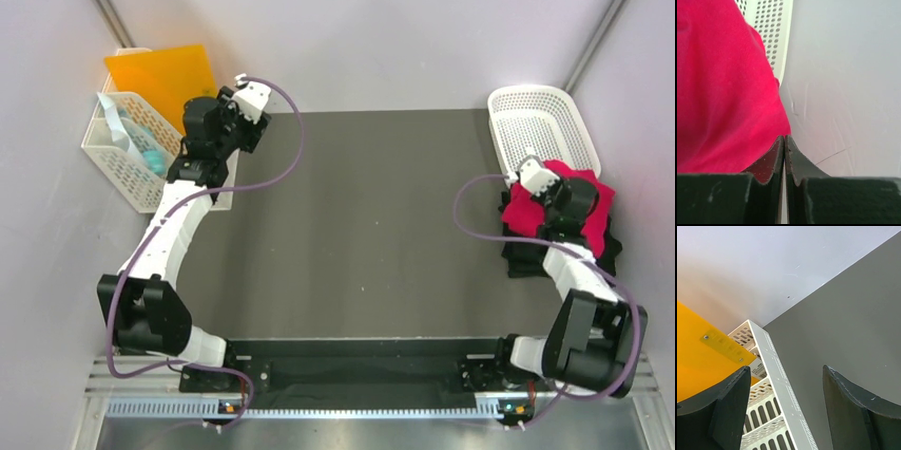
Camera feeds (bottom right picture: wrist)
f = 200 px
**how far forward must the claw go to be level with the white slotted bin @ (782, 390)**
0.111 metres

